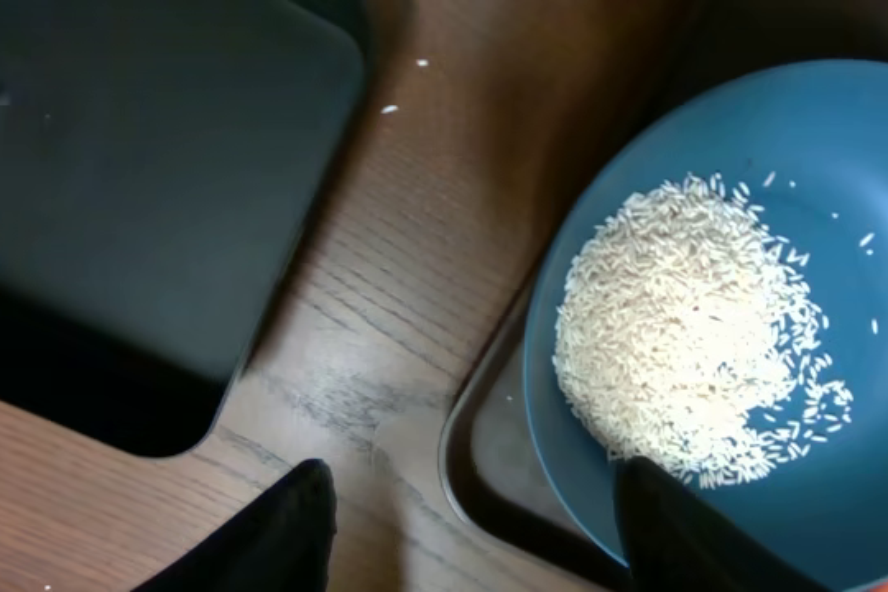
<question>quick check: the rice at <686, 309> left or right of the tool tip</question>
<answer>Right</answer>
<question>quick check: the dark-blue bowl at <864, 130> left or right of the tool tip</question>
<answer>Right</answer>
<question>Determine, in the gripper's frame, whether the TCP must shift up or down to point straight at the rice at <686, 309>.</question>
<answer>Down</answer>
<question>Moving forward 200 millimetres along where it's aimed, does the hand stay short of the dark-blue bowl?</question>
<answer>No</answer>
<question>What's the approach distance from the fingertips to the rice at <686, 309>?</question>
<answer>Approx. 126 millimetres</answer>
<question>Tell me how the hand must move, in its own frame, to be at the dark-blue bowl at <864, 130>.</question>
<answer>145 millimetres to the right / 41 millimetres up / 133 millimetres forward</answer>
